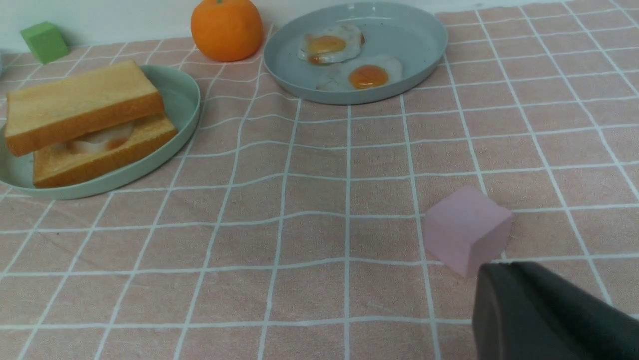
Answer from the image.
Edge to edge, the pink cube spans 5 cm.
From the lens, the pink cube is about 25 cm away.
